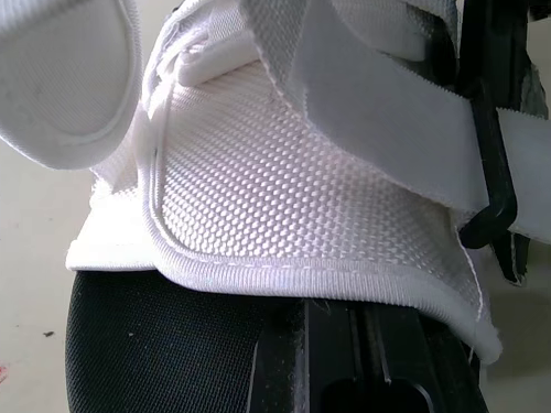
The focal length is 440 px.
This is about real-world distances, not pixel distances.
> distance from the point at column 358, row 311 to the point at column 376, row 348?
0.007 metres.
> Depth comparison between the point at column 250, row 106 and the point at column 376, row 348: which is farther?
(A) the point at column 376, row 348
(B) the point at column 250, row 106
B
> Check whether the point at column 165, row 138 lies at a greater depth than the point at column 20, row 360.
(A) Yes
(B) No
B
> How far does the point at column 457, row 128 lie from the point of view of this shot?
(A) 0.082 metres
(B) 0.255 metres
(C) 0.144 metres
A
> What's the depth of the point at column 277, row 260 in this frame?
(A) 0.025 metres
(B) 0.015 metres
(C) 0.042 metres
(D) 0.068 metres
D
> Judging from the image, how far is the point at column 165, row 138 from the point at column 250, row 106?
0.019 metres.
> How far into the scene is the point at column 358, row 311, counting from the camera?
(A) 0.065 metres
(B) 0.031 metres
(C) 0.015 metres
A
